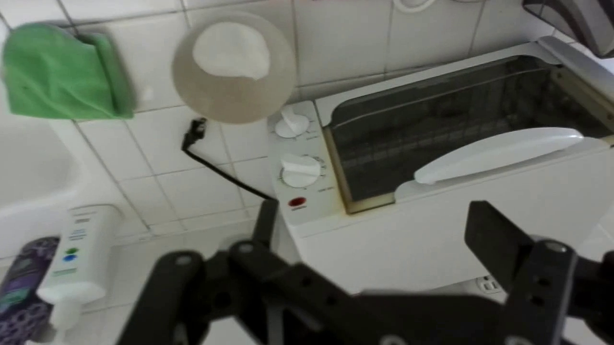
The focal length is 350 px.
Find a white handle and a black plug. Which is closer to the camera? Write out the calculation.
White handle: at (498, 155), depth ≈ 30.0 cm
Black plug: at (194, 132), depth ≈ 45.8 cm
Compare the depths: 30.0 < 45.8
Answer: white handle
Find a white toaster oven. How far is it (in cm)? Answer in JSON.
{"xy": [365, 249], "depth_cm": 36.8}
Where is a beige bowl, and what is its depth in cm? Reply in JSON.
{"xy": [230, 103], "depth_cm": 40.3}
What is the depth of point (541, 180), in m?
0.33
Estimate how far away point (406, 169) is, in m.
0.34
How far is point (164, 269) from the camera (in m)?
0.10
